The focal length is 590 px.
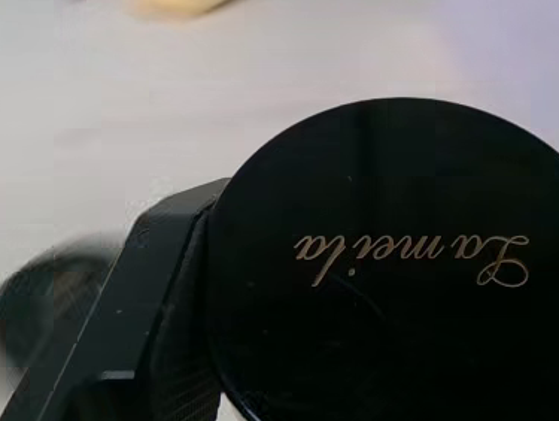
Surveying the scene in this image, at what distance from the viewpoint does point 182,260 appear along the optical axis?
0.070 metres

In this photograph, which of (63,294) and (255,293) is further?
(63,294)

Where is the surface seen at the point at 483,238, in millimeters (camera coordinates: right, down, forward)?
(25, 3, 70)

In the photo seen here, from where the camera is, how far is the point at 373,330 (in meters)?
0.066

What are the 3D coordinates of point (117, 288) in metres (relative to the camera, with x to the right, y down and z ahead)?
(-0.018, 0.008, 0.067)

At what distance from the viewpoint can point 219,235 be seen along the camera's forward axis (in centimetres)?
7.4

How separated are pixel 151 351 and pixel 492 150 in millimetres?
49

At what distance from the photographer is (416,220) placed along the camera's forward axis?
0.235ft

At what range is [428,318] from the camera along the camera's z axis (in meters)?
0.066

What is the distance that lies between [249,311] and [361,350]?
1.3 centimetres

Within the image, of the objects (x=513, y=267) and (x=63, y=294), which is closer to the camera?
(x=513, y=267)

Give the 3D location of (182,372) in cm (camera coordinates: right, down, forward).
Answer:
(-1.0, 1.8, 6.8)

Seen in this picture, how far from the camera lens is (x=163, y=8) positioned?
0.387 m

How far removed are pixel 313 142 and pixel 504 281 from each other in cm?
3.0

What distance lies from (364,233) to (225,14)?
339mm

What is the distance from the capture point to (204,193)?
0.278 feet

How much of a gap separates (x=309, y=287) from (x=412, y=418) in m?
0.018

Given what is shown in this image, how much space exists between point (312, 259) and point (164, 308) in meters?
0.018

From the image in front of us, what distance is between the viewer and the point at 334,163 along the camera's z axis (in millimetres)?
77

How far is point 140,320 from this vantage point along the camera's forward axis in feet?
0.208

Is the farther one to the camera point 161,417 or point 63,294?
point 63,294
